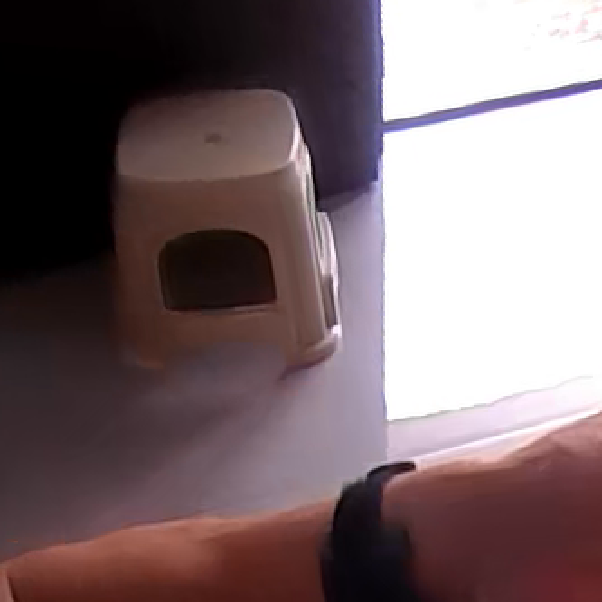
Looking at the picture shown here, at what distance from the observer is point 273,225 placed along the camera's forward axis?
1.39m

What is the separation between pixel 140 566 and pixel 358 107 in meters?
1.31

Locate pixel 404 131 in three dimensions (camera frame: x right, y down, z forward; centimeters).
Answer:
(18.8, -31.0, 194.5)

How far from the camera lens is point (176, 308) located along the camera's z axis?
1459mm

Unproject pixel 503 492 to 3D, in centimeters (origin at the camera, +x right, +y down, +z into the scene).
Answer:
(6.7, 6.3, 34.7)

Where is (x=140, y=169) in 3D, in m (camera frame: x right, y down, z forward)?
(-0.212, -0.174, 1.400)

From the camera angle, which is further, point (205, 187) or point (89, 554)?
point (205, 187)

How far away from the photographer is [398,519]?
1.203 feet

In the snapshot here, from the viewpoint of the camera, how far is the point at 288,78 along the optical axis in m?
1.67

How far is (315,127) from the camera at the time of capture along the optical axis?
1.73m

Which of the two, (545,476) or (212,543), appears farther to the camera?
(212,543)

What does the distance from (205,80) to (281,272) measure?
471mm

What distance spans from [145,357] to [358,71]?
530mm

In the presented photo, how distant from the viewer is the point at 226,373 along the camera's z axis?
58.76 inches

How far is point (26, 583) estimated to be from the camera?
42.8 cm

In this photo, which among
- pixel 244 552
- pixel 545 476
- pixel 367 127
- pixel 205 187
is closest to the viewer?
pixel 545 476

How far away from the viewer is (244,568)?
0.41m

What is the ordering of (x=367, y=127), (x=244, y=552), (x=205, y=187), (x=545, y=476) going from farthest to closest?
1. (x=367, y=127)
2. (x=205, y=187)
3. (x=244, y=552)
4. (x=545, y=476)

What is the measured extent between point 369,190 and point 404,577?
1.47 m

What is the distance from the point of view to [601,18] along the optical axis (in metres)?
2.26

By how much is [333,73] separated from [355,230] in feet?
1.11

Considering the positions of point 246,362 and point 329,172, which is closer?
point 246,362

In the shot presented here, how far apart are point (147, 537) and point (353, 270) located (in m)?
1.54
